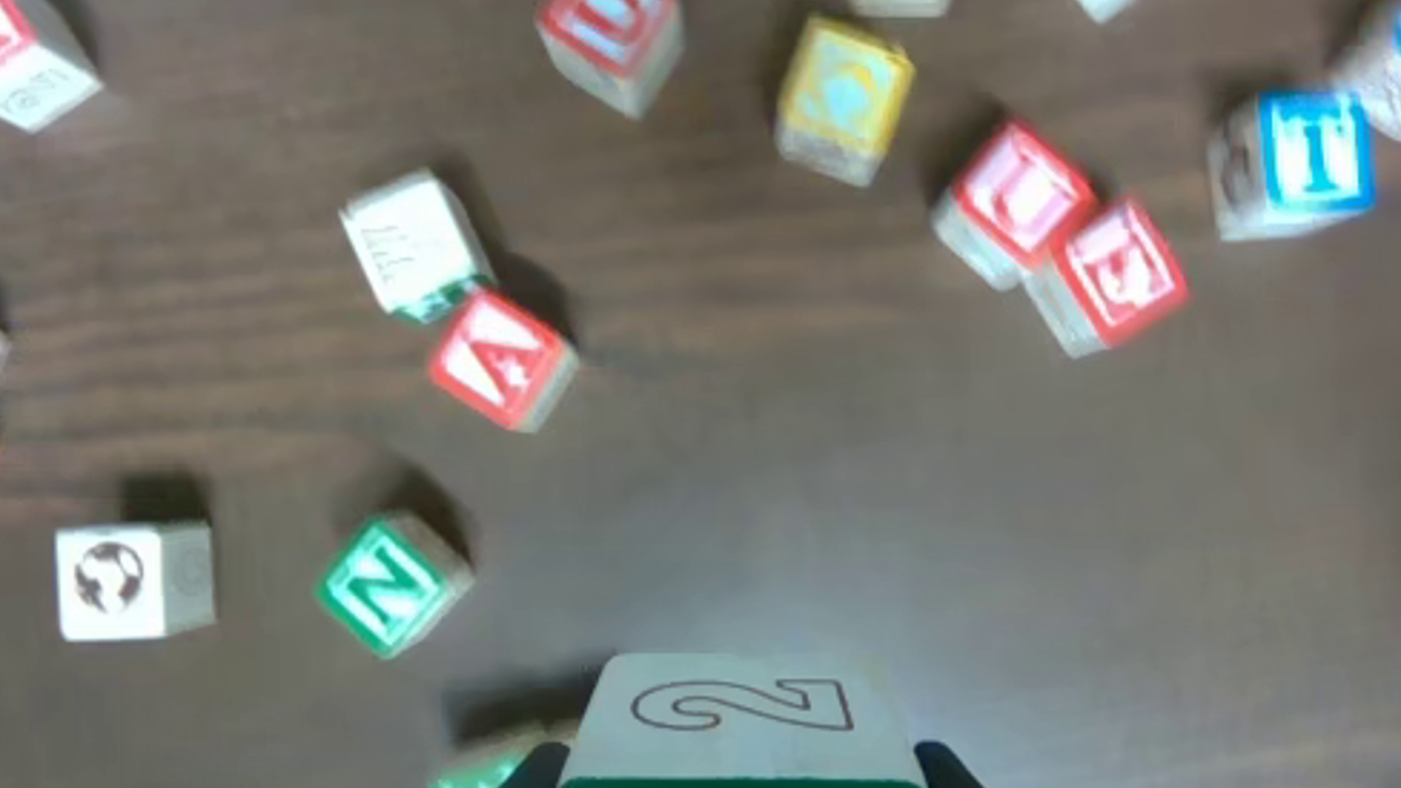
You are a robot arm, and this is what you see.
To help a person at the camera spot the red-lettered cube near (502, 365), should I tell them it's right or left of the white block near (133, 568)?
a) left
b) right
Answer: b)
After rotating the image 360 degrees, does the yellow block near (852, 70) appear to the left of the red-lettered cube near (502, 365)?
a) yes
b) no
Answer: b)
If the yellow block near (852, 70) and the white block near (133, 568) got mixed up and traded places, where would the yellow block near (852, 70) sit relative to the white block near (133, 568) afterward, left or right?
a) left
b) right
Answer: a)
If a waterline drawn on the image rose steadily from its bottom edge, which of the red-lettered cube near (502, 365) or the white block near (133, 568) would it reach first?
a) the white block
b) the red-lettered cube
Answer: a)
